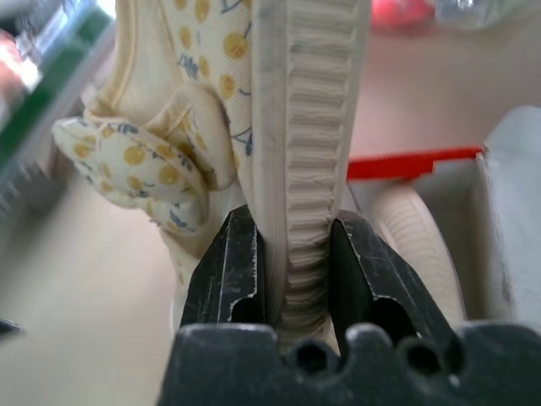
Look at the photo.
viewer distance to the spot at (x=407, y=282) - 61 mm
the spot at (x=297, y=129)-to-spot at (x=108, y=96) depth gap - 74 mm
depth to the spot at (x=303, y=74) - 59 mm
